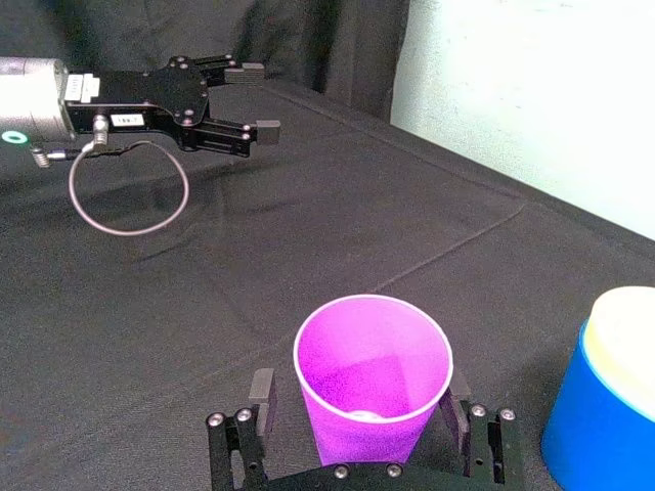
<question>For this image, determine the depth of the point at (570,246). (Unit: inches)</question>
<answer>~14.0 inches</answer>
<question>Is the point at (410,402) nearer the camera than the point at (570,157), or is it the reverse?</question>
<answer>the point at (410,402)</answer>
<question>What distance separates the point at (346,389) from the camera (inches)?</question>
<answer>~8.5 inches</answer>
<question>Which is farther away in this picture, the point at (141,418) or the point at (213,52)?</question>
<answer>the point at (213,52)</answer>
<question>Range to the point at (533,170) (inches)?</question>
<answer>~28.0 inches</answer>
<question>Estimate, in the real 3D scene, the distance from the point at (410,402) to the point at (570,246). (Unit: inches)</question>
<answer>~9.8 inches</answer>
